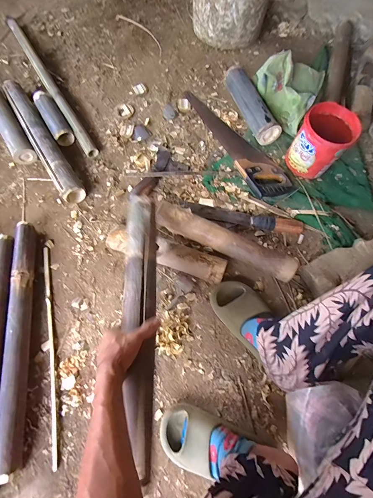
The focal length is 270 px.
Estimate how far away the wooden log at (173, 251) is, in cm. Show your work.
Endpoints: (109, 233), (224, 274)
Actual size ≈ 32.5 cm
Size in pixels = √((224 − 109)² + (274 − 233)²) = 122 px
Distance from the camera = focal length × actual size ÷ size in pixels = 270 × 32.5 ÷ 122 = 71.9 cm
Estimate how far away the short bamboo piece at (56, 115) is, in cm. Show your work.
Endpoints: (36, 90), (69, 145)
Actual size ≈ 21.2 cm
Size in pixels = √((69 − 36)² + (145 − 90)²) = 64 px
Distance from the camera = focal length × actual size ÷ size in pixels = 270 × 21.2 ÷ 64 = 89.4 cm
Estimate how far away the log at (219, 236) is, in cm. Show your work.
Endpoints: (157, 211), (295, 273)
Actual size ≈ 40.5 cm
Size in pixels = √((295 − 157)² + (273 − 211)²) = 151 px
Distance from the camera = focal length × actual size ÷ size in pixels = 270 × 40.5 ÷ 151 = 72.4 cm
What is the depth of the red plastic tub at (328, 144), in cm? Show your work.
Endpoints: (344, 106), (299, 177)
Actual size ≈ 23.9 cm
Size in pixels = √((344 − 299)² + (177 − 106)²) = 84 px
Distance from the camera = focal length × actual size ÷ size in pixels = 270 × 23.9 ÷ 84 = 76.8 cm
